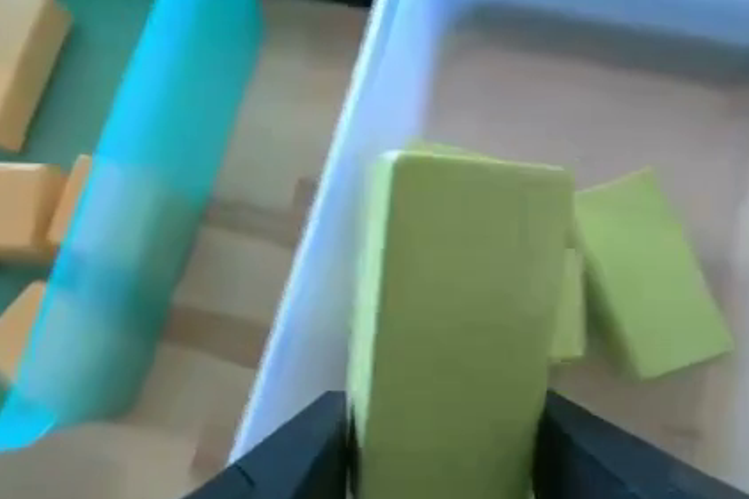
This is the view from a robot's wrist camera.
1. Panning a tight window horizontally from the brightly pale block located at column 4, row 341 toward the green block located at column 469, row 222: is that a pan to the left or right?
right
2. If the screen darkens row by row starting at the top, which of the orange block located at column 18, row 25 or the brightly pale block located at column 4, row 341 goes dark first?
the orange block
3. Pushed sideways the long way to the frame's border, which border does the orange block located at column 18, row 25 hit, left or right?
right
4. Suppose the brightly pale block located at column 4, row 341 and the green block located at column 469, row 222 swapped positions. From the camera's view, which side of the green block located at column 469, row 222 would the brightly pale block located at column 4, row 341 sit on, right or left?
right
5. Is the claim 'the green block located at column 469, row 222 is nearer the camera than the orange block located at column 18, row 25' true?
yes
